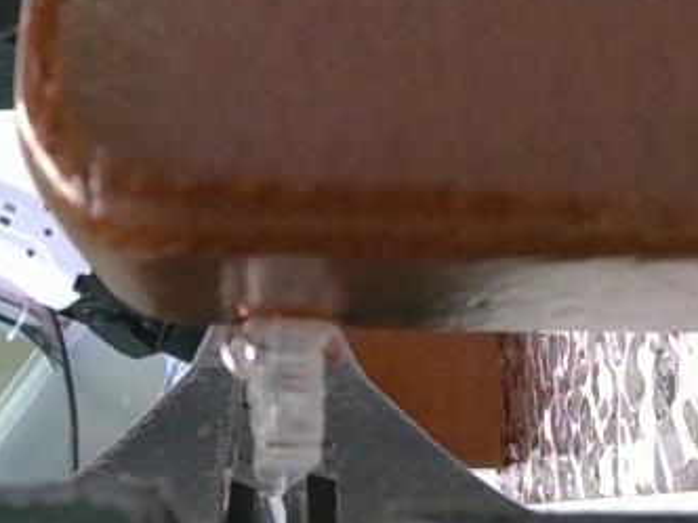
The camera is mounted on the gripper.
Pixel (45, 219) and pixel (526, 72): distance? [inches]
22.0
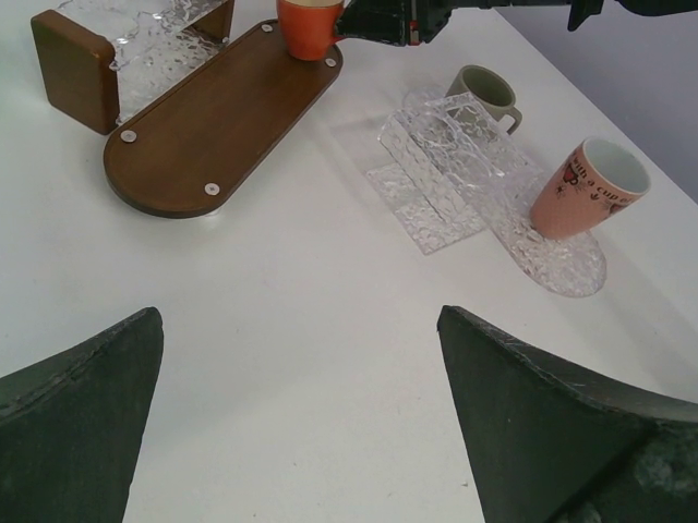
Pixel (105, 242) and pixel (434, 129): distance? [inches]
10.6
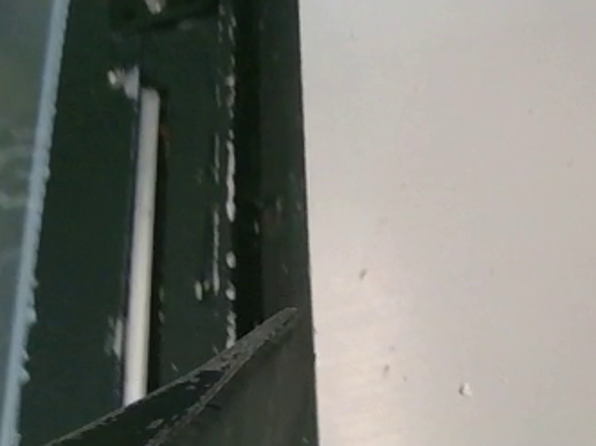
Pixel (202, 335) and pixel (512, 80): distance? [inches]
8.0
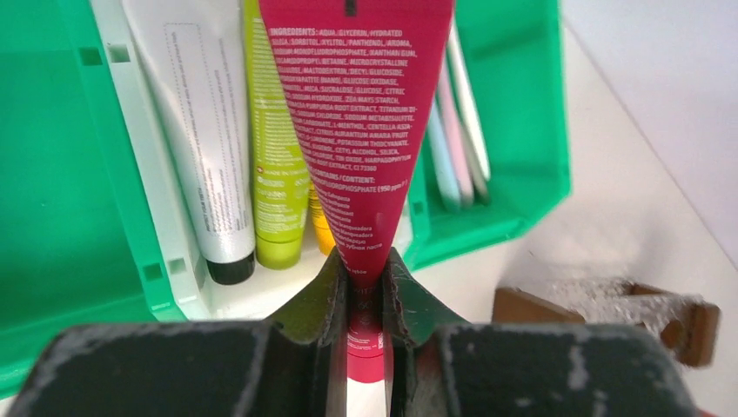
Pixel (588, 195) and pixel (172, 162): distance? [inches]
14.2
